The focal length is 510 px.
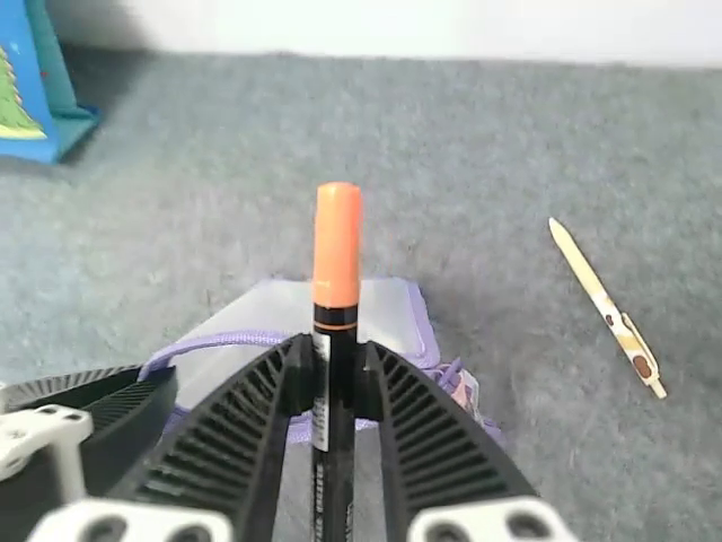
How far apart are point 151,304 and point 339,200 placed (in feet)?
1.253

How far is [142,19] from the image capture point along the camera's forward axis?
0.548m

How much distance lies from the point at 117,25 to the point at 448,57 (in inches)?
14.55

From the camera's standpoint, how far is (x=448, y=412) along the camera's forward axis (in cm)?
10.1

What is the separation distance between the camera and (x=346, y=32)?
492 millimetres

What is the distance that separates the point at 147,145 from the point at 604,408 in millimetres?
484

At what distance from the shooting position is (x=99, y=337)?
44.3 centimetres

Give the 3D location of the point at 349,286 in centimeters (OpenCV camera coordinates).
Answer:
(-0.5, 0.3, 12.0)

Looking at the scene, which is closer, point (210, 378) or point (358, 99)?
point (210, 378)

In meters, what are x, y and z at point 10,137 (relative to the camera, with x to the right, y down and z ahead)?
(-0.373, -0.139, 0.524)

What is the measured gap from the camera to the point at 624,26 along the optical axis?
1.360 ft

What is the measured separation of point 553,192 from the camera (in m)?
0.410

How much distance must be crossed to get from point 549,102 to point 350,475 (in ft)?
1.326

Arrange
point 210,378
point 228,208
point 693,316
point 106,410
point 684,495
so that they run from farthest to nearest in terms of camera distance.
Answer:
point 228,208
point 210,378
point 693,316
point 684,495
point 106,410

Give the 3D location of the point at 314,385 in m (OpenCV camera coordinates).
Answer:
(-0.014, 0.028, 0.126)

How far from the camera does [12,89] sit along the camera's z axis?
0.496 meters

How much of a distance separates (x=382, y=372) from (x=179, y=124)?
49.3cm

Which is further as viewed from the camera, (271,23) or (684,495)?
(271,23)

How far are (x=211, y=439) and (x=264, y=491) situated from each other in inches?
0.54

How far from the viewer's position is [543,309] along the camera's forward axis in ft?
1.222

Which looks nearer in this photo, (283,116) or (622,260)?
(622,260)

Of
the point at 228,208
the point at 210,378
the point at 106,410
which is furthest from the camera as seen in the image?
the point at 228,208

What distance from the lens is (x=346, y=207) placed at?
0.376 ft
